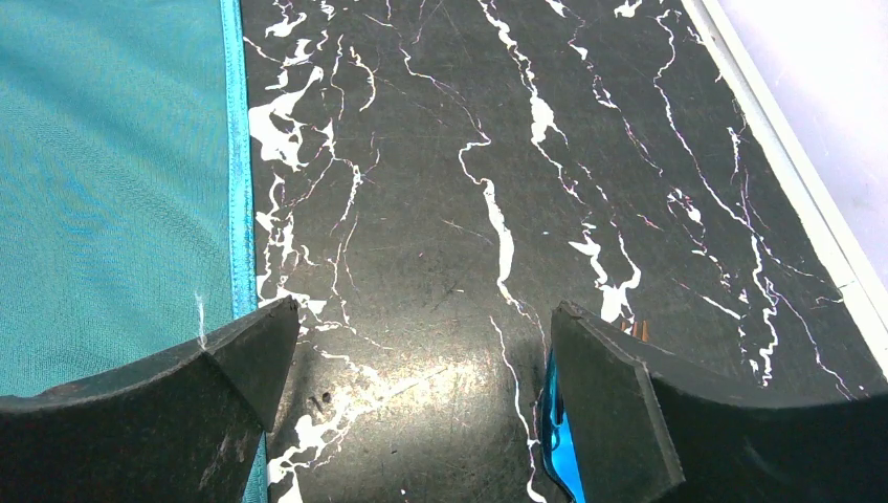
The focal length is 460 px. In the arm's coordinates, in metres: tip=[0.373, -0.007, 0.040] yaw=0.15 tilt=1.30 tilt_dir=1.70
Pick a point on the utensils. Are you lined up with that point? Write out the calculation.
Utensils: pixel (555, 445)
Spot straight below the gripper: (417, 332)
Gap right in the image ≈ 0.049 m
Gap up in the image ≈ -0.041 m
Image right, in the arm's axes = (cos(yaw), sin(yaw)) = (cos(0.15), sin(0.15)) = (0.989, 0.149)
Image up, in the arm's axes = (-sin(yaw), cos(yaw)) = (-0.149, 0.989)
Move = gap right · image right + gap up · image up = 0.049 · (0.989, 0.149) + (-0.041) · (-0.149, 0.989) = (0.055, -0.033) m
Goal = tip + move = (0.373, -0.007) + (0.055, -0.033) = (0.428, -0.040) m
Distance to move = √(0.055² + (-0.033)²) = 0.064 m
Lined up (within 0.02 m)? 0.064 ≥ 0.02, so no
